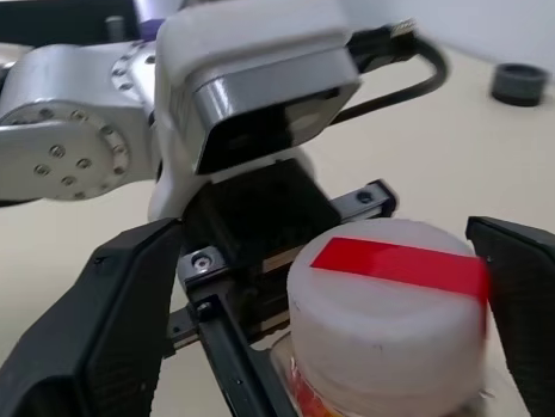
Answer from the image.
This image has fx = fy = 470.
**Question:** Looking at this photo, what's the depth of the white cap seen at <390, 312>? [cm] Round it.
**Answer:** ~9 centimetres

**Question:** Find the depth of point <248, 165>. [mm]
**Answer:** ~168 millimetres

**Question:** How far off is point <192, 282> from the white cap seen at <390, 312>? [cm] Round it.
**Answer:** ~7 centimetres

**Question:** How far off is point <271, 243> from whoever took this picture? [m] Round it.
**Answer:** ~0.15 metres

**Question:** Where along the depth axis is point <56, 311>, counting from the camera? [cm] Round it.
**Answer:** ~7 centimetres

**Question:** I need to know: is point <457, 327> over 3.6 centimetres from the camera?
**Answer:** yes

